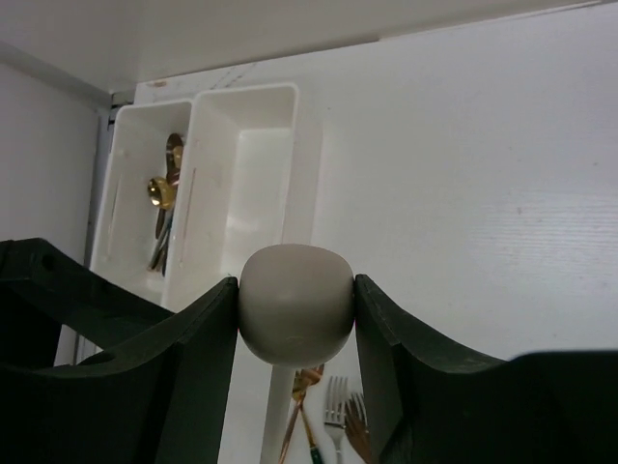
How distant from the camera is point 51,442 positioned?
45 millimetres

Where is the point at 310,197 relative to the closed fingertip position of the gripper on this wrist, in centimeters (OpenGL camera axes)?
(0.5, 6.4, -31.2)

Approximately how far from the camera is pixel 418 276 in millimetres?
414

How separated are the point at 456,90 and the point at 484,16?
84 mm

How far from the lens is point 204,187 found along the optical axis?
480mm

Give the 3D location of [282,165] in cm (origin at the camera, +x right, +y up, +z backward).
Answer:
(-3.7, 9.1, -50.3)

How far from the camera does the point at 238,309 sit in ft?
0.440

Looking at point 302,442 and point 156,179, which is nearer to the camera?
point 302,442

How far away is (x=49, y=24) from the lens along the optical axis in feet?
1.633

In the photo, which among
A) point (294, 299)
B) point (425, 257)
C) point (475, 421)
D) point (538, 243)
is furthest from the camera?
point (425, 257)

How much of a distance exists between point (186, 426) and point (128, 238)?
1.710 feet

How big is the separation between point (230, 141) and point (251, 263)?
0.415 m

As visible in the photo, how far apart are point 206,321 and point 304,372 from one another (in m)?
0.378

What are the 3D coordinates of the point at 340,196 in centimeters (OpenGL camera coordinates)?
(3.6, 4.6, -46.5)

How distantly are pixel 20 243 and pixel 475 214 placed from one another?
1.248 feet

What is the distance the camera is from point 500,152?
1.298 ft

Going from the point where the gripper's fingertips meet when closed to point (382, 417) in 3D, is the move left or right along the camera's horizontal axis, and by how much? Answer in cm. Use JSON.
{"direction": "right", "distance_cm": 2.2}

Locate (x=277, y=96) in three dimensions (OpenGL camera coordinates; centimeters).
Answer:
(-3.8, 15.7, -43.1)

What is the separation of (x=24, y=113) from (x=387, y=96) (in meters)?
0.601

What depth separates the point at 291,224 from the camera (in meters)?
0.412

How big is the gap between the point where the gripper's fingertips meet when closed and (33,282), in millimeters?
110

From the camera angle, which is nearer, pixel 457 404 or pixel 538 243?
pixel 457 404

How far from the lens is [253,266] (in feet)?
0.450

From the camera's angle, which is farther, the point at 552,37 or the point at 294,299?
the point at 552,37

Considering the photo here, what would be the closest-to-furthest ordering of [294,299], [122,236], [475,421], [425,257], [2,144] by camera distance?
[475,421] → [294,299] → [425,257] → [122,236] → [2,144]

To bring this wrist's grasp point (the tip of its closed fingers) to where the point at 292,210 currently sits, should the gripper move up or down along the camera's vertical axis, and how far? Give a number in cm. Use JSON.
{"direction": "up", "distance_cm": 4.6}

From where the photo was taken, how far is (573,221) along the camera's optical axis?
36.1 centimetres
